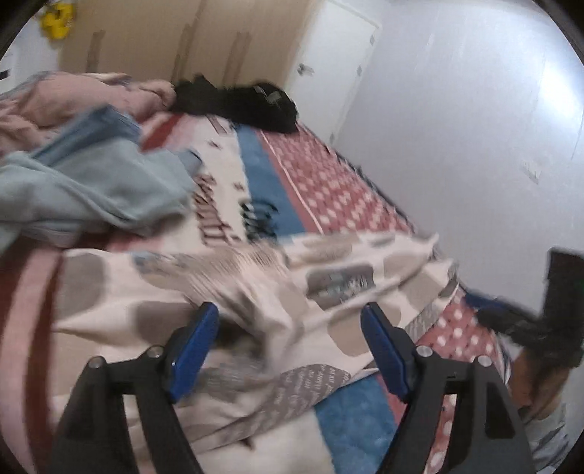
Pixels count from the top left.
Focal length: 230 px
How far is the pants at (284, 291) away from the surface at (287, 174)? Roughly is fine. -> The pants at (284, 291) and the surface at (287, 174) are 38 cm apart.
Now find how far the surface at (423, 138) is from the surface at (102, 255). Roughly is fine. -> The distance separating the surface at (102, 255) and the surface at (423, 138) is roughly 215 cm.
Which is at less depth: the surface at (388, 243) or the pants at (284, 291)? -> Measured from the camera, the closer of the surface at (388, 243) and the pants at (284, 291) is the pants at (284, 291).
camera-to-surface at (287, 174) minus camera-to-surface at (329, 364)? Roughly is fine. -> The surface at (287, 174) is farther from the camera than the surface at (329, 364) by 34 cm.
